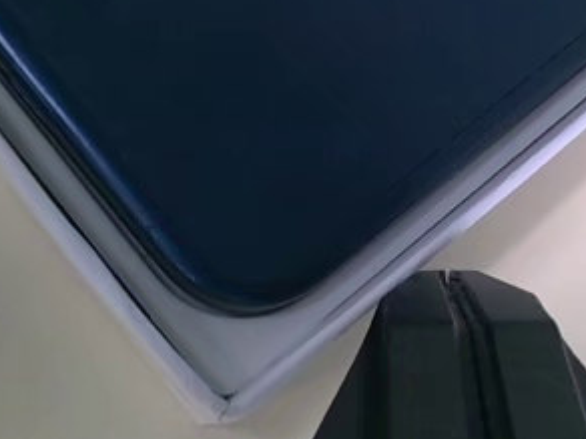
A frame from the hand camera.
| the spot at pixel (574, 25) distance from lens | 11 cm |
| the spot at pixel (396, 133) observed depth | 10 cm |
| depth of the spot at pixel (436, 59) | 10 cm |
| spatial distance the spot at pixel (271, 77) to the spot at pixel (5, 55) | 3 cm |
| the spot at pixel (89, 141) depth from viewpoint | 9 cm |
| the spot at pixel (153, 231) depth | 9 cm |
